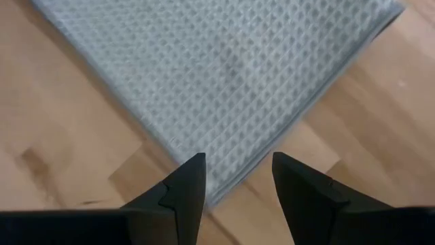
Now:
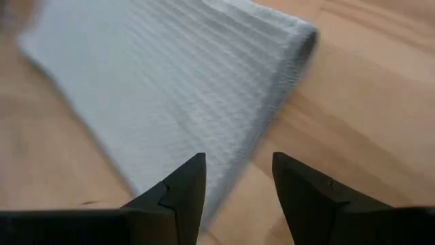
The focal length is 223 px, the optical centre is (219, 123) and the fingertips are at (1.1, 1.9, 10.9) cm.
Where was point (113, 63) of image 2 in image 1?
out of view
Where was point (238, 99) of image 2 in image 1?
[304, 56]
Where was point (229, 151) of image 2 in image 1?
[285, 107]
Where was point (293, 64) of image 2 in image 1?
[374, 35]
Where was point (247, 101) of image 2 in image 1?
[313, 61]
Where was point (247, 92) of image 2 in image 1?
[314, 52]
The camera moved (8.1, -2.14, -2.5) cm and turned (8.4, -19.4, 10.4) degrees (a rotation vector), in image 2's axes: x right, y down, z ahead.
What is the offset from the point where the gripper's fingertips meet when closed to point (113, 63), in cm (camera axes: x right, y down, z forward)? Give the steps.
Match in image 1: out of view, so can't triangulate
Estimated depth ≈ 23.1 cm
Right of the camera = (x − centre x) × depth / focal length = (113 − 219) × 23.1 / 223 = -11.0 cm
Down from the camera = (y − centre y) × depth / focal length = (63 − 123) × 23.1 / 223 = -6.2 cm
Offset = (right, down, depth) − fingertips = (-11.0, -6.2, 23.1) − (1.1, 1.9, 10.9) = (-12.1, -8.1, 12.2) cm
Between the fingers? no
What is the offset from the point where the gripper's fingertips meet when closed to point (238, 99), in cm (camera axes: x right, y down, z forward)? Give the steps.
Match in image 1: (304, 56)
Lens distortion: small
With the camera's turn undone = (304, 56) rotated by (-8.4, 19.4, -10.4) degrees = (387, 57)
Disparity in x = 387 − 238 = 149 px
Pixels from centre = 387 − 219 = 168 px
Depth = (focal length × move right − pixels from centre × move ahead) / disparity = (223 × 8.1 − 168 × (-2.5)) / 149 = (1806.3 − (-420)) / 149 = 2226.3 / 149 = 14.9 cm
Right of the camera = (x − centre x) × depth / focal length = (238 − 219) × 14.9 / 223 = 1.3 cm
Down from the camera = (y − centre y) × depth / focal length = (99 − 123) × 14.9 / 223 = -1.6 cm
Offset = (right, down, depth) − fingertips = (1.3, -1.6, 14.9) − (1.1, 1.9, 10.9) = (0.2, -3.5, 4.0) cm
Between the fingers? no
